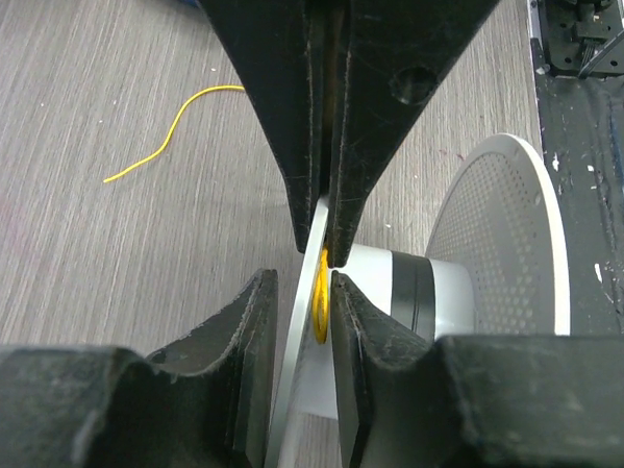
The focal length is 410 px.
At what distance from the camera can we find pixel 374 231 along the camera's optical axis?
31.8 centimetres

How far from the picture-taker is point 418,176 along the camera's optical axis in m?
0.33

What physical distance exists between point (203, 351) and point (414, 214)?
0.27 metres

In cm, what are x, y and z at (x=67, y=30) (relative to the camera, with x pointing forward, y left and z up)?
(38.3, 23.3, 19.3)

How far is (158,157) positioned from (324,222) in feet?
0.87

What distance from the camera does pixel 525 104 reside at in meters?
0.36

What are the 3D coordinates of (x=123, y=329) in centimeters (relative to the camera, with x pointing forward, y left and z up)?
(29.3, 13.6, -6.9)

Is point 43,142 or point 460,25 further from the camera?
point 43,142

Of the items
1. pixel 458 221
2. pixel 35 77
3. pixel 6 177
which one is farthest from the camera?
pixel 35 77

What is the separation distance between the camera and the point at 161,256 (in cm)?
31.1

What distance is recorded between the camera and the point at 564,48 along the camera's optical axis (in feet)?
1.20

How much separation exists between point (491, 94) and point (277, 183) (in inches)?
8.13

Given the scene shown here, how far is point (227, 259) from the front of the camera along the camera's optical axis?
1.019 ft

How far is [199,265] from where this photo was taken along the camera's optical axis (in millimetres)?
309

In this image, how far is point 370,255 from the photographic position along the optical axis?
0.18 m

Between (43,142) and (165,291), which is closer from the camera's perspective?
(165,291)

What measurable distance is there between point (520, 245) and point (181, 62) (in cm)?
34.2

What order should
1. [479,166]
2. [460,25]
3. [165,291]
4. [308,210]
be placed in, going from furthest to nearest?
[165,291] → [479,166] → [308,210] → [460,25]

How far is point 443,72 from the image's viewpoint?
0.07 meters

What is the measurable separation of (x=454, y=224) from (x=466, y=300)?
0.05 metres

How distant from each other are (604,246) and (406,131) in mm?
307

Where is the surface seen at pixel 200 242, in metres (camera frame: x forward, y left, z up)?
(0.315, 0.086, -0.006)

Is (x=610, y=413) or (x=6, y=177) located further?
(x=6, y=177)
